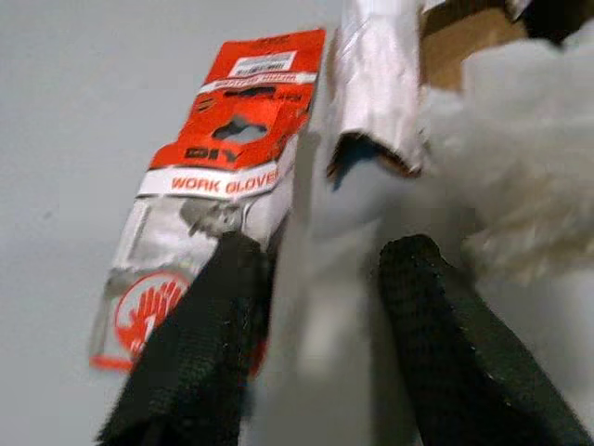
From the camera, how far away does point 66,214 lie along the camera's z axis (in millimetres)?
145

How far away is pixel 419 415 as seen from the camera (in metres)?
0.08

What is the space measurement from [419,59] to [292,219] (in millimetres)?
66

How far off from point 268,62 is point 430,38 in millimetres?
71

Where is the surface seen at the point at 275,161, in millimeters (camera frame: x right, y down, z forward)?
(-7, -19, 124)

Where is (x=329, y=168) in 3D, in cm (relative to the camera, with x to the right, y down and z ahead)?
(1.1, -1.6, 11.9)

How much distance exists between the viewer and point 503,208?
0.08m

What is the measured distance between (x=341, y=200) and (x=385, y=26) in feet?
0.21

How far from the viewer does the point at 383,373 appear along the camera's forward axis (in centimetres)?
8.9

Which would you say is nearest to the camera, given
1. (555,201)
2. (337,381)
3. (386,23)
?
(555,201)

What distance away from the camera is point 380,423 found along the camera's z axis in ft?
0.27

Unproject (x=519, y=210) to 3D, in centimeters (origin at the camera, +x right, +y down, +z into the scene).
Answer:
(4.7, -0.2, 7.7)

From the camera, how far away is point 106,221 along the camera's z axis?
13.7 centimetres

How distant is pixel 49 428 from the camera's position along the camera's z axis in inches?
3.81

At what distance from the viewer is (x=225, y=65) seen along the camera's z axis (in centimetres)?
17.4

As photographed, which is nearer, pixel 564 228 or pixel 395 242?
pixel 564 228

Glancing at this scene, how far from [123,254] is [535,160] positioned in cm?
11.0

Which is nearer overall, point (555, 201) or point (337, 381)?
point (555, 201)

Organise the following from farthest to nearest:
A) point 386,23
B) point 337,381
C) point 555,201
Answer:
point 386,23, point 337,381, point 555,201

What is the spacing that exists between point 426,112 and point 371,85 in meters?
0.02

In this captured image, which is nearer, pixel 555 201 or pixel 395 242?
pixel 555 201

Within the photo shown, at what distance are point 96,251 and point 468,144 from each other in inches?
4.75

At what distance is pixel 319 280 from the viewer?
4.15 inches
